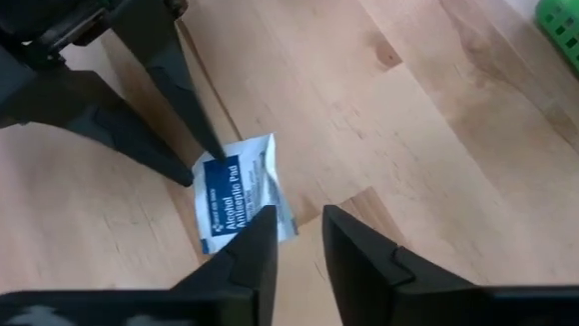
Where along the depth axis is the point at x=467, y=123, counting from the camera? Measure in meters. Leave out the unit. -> 0.149
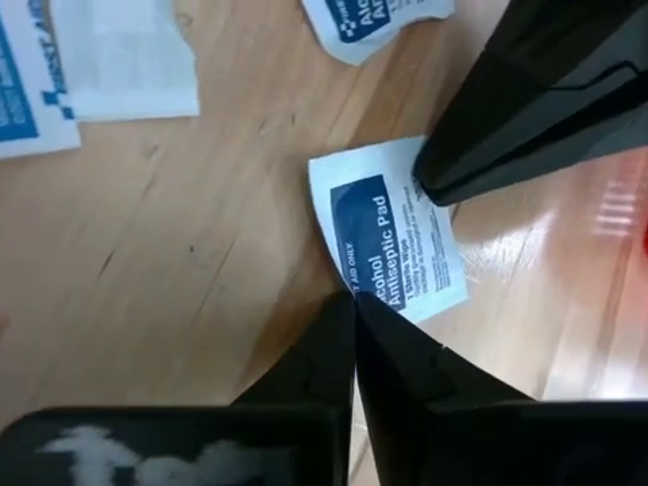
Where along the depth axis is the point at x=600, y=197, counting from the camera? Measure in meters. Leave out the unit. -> 0.178
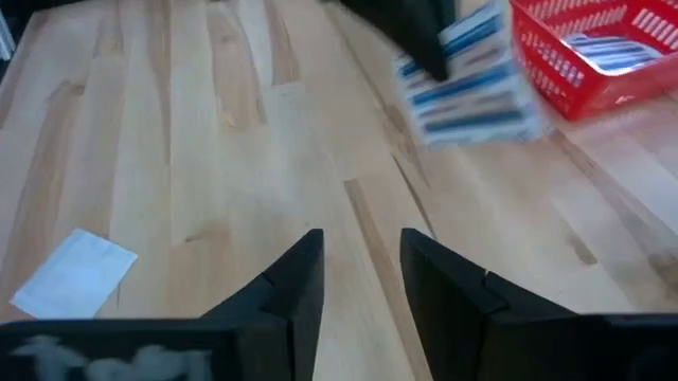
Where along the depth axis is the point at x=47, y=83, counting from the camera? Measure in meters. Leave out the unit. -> 0.369
